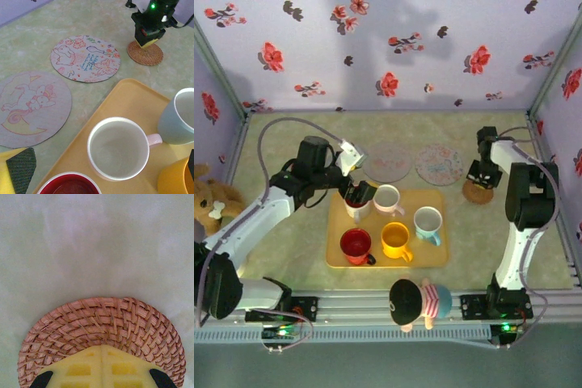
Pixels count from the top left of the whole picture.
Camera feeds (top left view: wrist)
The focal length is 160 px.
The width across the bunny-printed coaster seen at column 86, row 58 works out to 18 centimeters.
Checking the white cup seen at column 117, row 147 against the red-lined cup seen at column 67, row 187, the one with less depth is the red-lined cup.
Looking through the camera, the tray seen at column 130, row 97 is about 37 centimeters away.
